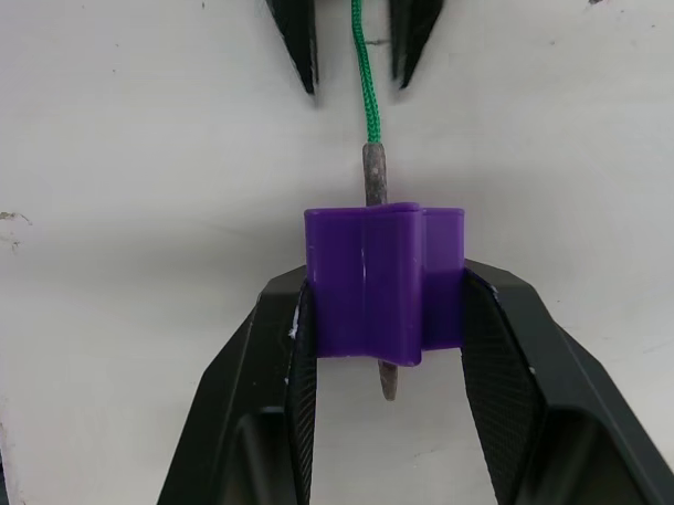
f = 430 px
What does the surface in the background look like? A whitish, slightly marked flat surface.
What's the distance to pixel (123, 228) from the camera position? 10.3 cm
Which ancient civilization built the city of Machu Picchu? The Inca civilization built Machu Picchu in the 15th century.
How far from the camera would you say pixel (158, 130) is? 10.3 cm
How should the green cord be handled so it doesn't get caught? Keep it clear of the gripper fingers.
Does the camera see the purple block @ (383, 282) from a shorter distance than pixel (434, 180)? yes
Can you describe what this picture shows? A black gripper holds a glossy purple plastic piece, with a green cord that has a dull grey-brown tip running behind it, over a whitish surface.
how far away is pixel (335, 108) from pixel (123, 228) 5.8 cm
